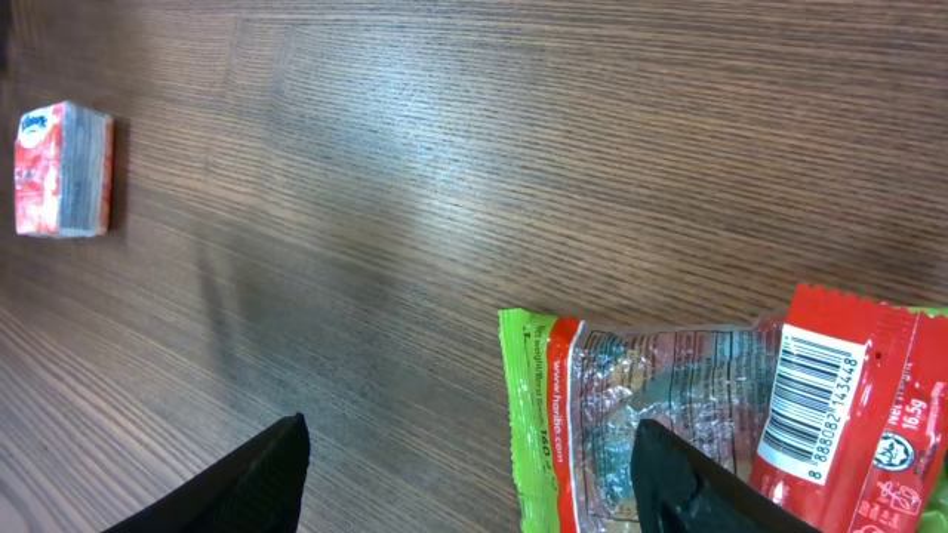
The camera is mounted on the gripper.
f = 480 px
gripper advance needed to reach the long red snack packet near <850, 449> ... 7 mm
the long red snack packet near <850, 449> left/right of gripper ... Right
